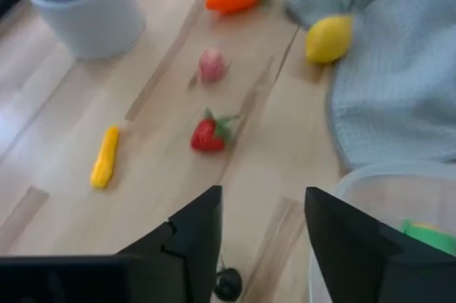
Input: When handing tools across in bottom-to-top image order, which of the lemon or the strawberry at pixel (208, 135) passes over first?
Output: the strawberry
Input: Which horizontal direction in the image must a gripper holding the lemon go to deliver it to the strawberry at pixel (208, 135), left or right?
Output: left
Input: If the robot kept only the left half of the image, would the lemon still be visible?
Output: no
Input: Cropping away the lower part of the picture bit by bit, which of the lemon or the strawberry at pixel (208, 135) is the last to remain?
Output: the lemon
